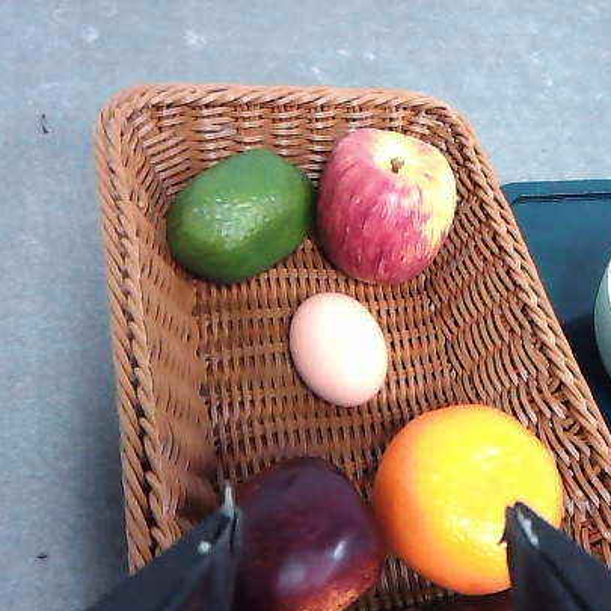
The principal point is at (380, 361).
<question>Assuming the axes x right, y forward, z up, what is the location of the egg in centimeters relative to the camera?</question>
<answer>(-1.9, 31.1, 0.6)</answer>
<question>position of the apple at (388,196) wrt camera, x right, y forward, z up, units centimeters?</question>
<answer>(0.4, 32.4, 7.8)</answer>
